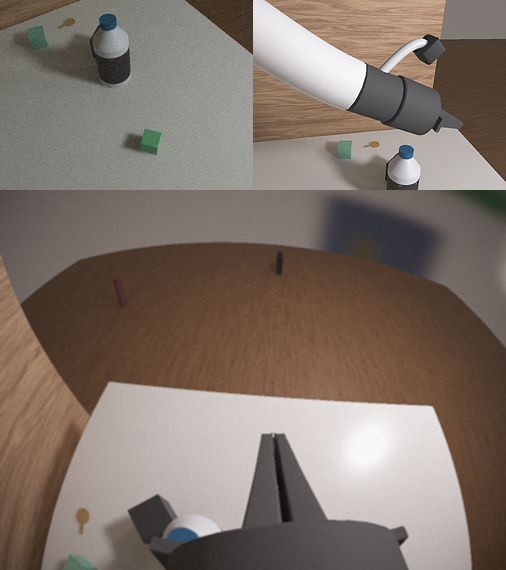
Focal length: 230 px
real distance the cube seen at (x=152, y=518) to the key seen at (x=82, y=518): 0.16 m
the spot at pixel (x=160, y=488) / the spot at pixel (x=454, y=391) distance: 2.23 m
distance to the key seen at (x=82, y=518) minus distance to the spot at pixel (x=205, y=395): -0.20 m
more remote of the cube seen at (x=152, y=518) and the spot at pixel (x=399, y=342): the spot at pixel (x=399, y=342)
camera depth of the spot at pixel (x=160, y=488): 0.32 m
